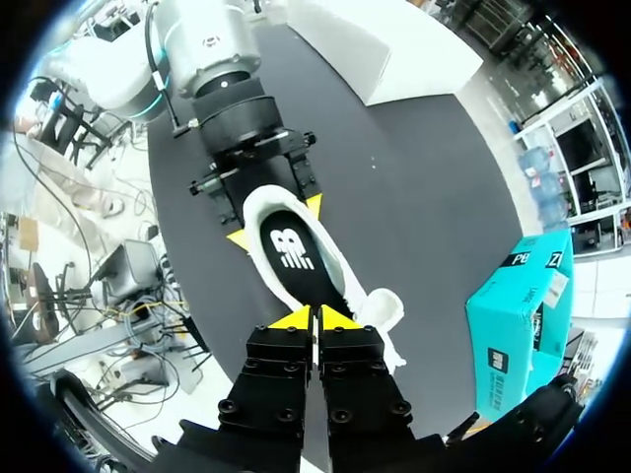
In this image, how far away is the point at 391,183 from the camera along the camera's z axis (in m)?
0.306

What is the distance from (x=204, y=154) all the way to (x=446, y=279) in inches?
17.62

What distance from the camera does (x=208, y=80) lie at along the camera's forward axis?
137mm

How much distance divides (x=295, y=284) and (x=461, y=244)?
0.297m

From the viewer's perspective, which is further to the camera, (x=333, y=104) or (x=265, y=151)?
(x=333, y=104)

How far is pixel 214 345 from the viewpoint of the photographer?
25.1cm

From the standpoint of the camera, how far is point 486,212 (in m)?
0.325

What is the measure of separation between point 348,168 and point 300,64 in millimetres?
261

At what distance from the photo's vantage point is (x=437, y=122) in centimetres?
33.9

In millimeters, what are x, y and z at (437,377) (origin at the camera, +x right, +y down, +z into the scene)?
(230, 277, 273)

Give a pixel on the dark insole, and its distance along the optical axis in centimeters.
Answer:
(295, 259), 23.8 centimeters

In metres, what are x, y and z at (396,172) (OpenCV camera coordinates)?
(0.130, -0.095, 0.310)

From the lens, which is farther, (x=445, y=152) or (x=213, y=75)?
(x=445, y=152)

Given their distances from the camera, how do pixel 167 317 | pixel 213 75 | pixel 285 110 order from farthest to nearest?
pixel 167 317 → pixel 285 110 → pixel 213 75

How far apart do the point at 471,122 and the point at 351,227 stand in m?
0.432

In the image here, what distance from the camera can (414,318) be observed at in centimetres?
28.3

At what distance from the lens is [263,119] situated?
128 mm

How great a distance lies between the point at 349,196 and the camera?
296mm
